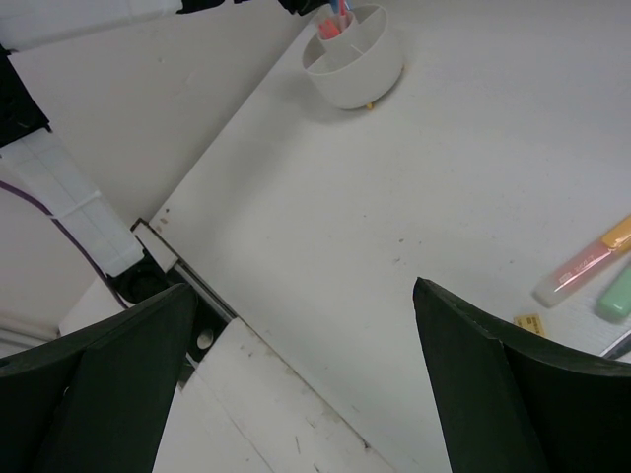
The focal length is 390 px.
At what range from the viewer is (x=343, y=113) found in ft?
2.158

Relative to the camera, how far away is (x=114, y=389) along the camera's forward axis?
0.091 metres

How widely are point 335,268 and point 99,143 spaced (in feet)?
1.720

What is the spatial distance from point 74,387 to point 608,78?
1.888 feet

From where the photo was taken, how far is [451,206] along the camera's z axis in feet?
1.545

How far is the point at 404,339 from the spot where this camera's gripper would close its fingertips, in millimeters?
305

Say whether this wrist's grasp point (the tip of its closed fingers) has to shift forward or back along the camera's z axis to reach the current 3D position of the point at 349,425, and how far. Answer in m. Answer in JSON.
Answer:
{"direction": "forward", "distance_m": 0.261}

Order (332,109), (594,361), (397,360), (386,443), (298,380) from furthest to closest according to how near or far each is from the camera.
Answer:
(332,109), (298,380), (397,360), (386,443), (594,361)

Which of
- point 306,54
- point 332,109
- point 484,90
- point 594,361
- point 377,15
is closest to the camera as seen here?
point 594,361

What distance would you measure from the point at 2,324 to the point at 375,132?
0.759 meters

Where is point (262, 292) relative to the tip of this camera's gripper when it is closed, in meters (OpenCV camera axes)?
(-0.073, 0.057, 0.411)

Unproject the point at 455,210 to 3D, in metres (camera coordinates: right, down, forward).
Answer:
(0.166, -0.035, 0.465)

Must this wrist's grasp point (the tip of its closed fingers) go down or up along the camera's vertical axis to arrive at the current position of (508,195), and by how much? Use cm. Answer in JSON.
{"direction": "up", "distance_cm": 6.9}

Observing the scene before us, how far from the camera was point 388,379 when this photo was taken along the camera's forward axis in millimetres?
411

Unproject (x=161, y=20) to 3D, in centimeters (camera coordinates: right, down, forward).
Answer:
(-28.8, -40.5, 71.2)

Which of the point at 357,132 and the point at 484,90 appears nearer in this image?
the point at 484,90

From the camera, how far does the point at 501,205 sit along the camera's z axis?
0.438 m

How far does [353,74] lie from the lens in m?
0.564

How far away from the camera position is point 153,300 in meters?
0.121

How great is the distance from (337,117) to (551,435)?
2.115 ft

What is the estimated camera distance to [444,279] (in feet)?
1.418

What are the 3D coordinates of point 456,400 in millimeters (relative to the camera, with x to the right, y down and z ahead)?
(38, 44, 105)

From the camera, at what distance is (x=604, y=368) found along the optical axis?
6.6 cm

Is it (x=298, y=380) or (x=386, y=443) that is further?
(x=298, y=380)

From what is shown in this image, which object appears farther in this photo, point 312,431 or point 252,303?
point 252,303

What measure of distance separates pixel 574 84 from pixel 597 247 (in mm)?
224

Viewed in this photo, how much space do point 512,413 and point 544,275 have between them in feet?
1.178
